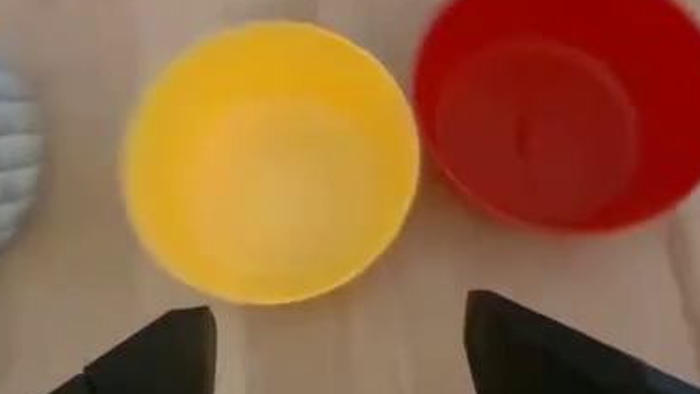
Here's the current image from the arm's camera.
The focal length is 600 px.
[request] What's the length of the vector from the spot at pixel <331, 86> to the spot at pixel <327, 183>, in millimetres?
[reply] approx. 43 mm
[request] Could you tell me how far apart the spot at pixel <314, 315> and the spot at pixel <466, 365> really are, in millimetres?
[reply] approx. 67 mm
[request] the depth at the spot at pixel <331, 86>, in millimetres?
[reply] approx. 267 mm
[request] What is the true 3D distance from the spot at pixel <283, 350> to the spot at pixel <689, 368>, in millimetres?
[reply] approx. 165 mm
